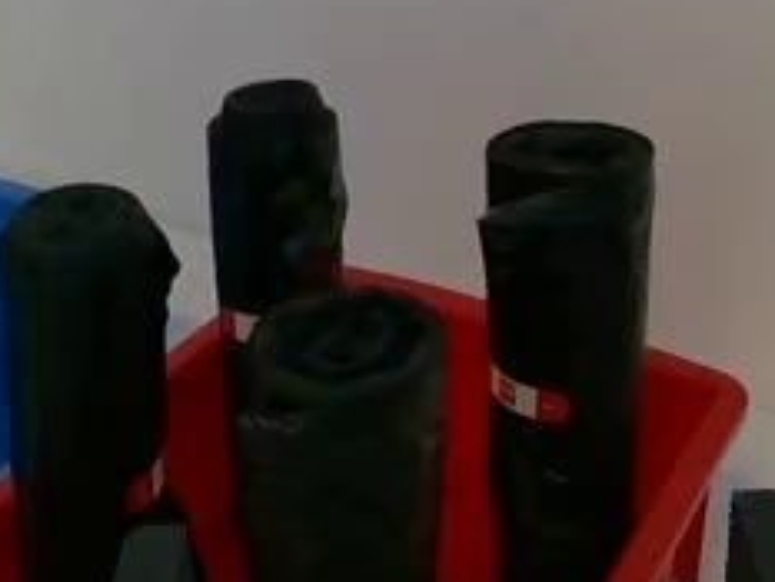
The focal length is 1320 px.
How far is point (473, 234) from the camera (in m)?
0.58
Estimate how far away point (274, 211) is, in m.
0.39
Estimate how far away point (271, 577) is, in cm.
27.5
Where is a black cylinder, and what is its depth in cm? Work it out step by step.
Position in the image: (350, 370)
Opposite edges: (250, 568), (437, 573)
Span in the image = √((437 − 250)² + (573 − 568)²) = 187 px
True span ≈ 4.0 cm
Depth = focal length × true span ÷ span in the image = 1320 × 4.0 ÷ 187 = 28.2 cm
